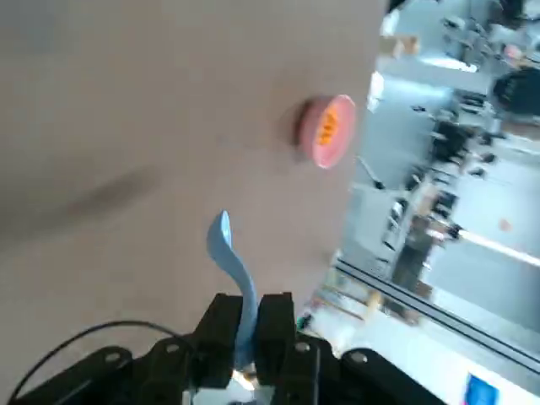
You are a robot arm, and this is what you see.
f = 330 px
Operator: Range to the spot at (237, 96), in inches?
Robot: about 17.1 in
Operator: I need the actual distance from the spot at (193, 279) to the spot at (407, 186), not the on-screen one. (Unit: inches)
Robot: about 254.9 in
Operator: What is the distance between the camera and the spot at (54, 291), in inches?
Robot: about 12.7 in
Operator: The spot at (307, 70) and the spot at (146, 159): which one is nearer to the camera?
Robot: the spot at (146, 159)
